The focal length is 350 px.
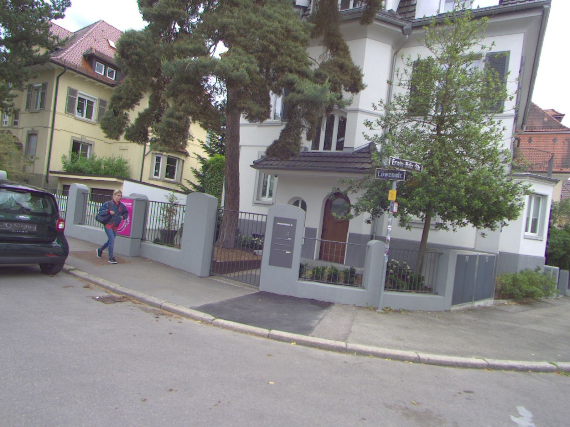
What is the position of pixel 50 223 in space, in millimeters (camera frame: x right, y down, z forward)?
(-4142, 180, 6451)

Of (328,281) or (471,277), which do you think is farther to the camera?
(471,277)

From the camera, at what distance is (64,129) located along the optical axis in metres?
24.9

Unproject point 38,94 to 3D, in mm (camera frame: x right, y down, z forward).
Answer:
(-17217, -8004, 25858)

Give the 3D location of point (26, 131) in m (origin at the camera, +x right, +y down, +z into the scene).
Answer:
(-18.02, -5.52, 25.79)

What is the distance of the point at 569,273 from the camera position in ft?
62.9

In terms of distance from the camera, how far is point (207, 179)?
22.6 metres

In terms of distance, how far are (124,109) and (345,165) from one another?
21.3 feet

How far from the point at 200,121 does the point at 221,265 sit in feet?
10.3

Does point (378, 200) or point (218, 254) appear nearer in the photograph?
point (378, 200)

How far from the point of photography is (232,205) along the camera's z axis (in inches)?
422

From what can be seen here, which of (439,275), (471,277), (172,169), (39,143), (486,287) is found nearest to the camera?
(439,275)

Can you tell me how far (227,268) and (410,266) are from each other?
6.09m

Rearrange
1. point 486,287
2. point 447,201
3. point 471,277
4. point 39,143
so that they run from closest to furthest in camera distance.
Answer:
point 447,201 → point 471,277 → point 486,287 → point 39,143

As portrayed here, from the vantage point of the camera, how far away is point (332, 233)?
12.0 m

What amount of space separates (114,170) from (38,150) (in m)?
5.18

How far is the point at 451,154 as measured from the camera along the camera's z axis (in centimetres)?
715

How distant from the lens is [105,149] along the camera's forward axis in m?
27.3

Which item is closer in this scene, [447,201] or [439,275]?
[447,201]

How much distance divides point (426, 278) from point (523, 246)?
8883 mm

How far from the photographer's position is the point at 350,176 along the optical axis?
425 inches

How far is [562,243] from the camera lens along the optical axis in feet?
59.5

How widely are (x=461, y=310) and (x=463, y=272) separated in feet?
2.89
